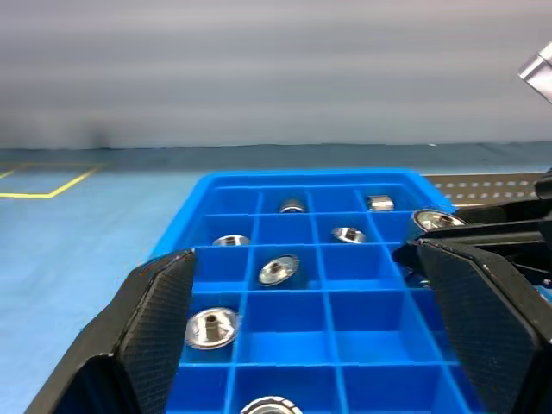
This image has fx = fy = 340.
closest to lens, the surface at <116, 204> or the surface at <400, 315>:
the surface at <400, 315>
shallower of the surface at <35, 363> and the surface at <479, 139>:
the surface at <35, 363>
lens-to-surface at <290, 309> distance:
22 centimeters
